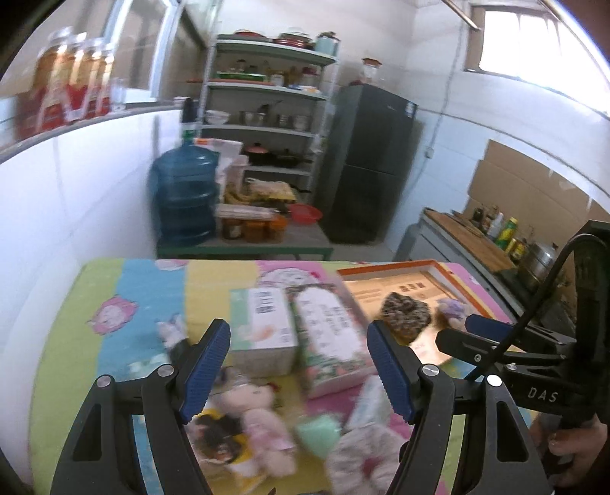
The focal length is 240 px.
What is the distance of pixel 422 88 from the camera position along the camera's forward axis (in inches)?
62.70

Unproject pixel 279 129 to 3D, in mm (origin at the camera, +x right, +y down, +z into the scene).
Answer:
(-174, -1052, 1678)

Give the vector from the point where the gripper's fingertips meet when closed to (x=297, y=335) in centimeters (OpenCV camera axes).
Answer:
(-0.3, 5.0, 12.8)

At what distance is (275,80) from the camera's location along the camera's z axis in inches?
61.89

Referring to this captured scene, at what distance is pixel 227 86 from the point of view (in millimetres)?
1382

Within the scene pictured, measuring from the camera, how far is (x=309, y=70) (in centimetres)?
159.6

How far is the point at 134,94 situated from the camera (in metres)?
0.522

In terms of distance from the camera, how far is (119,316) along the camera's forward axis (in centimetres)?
26.3

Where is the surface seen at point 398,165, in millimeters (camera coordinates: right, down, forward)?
(894, -873, 1902)

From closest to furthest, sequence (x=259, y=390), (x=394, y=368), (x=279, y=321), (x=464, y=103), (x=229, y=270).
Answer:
(x=394, y=368), (x=259, y=390), (x=279, y=321), (x=229, y=270), (x=464, y=103)

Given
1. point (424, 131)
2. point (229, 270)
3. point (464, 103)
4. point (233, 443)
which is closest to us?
point (233, 443)

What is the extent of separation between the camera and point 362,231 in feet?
7.362

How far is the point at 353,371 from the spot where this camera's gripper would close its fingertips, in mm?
132

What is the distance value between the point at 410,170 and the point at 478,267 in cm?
145.3

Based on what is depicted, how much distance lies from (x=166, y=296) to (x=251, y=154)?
5.786ft

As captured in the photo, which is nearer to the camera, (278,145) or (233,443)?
(233,443)

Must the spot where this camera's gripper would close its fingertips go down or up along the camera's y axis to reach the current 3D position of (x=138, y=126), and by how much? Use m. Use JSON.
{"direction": "up", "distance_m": 0.459}

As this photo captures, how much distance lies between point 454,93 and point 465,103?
162 millimetres

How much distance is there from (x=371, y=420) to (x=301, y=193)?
2.054 meters

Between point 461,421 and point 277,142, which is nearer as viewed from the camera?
point 461,421

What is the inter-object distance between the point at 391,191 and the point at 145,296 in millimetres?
2201

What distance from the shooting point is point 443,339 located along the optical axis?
138 millimetres

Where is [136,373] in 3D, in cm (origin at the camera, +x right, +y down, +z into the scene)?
(-17.9, 12.3, 18.8)

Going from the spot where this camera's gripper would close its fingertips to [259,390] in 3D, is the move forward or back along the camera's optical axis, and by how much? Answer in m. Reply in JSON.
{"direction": "forward", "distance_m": 0.073}

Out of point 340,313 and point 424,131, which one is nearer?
point 340,313

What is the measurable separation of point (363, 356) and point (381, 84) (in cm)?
237.9

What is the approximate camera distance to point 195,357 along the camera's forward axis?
8.0 cm
